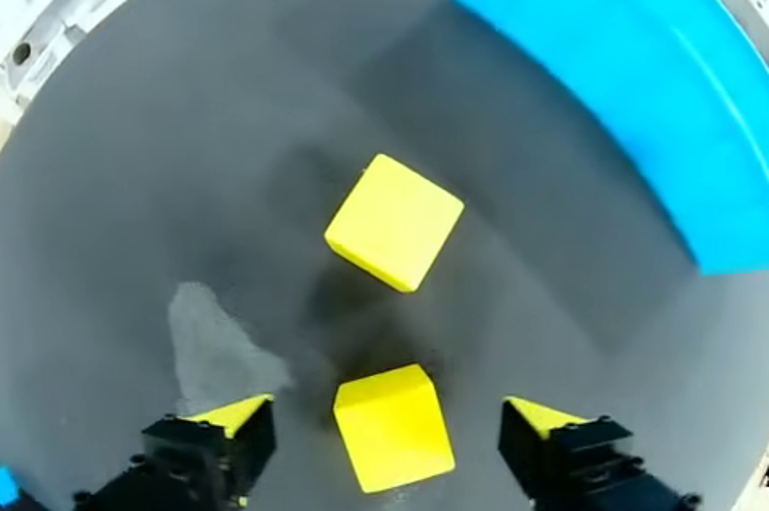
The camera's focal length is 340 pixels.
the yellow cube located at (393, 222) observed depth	9.5 cm
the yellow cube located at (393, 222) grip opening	3.0 cm
